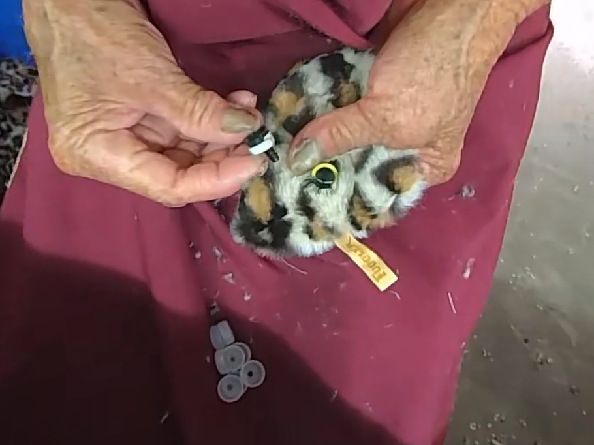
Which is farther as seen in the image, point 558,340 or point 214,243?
point 558,340

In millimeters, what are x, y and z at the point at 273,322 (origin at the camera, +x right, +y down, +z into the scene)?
(-16, 70, 317)

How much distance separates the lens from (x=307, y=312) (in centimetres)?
29.7

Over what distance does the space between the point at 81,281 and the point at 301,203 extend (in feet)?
0.586

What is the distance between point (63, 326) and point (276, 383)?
14.5cm

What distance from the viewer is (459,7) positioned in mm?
180

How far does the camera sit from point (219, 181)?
0.660 feet

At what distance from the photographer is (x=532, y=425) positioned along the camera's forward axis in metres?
0.814

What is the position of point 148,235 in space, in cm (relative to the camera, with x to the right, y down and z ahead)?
(-9.8, 0.9, 30.0)

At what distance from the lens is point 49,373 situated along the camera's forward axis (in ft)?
0.963

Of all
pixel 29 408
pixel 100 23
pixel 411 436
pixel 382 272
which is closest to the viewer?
pixel 100 23

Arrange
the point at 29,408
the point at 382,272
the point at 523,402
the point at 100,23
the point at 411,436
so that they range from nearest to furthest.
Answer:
the point at 100,23 < the point at 382,272 < the point at 411,436 < the point at 29,408 < the point at 523,402

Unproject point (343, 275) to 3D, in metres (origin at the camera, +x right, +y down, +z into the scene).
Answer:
(0.027, 0.031, 0.269)

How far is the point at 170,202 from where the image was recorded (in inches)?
8.01

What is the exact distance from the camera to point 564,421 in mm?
820

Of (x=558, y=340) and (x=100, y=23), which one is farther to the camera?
(x=558, y=340)

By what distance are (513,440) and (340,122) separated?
2.695ft

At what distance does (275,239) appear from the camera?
224 millimetres

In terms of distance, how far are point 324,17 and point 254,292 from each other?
0.641 feet

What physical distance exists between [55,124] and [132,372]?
7.18 inches

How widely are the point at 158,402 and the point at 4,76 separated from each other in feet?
3.199

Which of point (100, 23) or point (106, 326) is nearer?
point (100, 23)

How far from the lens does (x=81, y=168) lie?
7.61 inches
